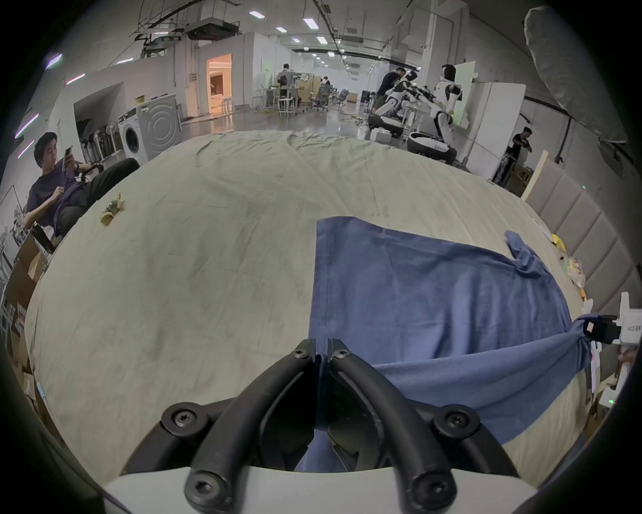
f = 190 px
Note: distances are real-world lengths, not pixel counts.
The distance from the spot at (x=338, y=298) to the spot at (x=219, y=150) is 63.0 cm.
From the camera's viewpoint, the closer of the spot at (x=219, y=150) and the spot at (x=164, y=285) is the spot at (x=164, y=285).
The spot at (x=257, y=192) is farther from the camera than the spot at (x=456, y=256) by 7.0 cm.
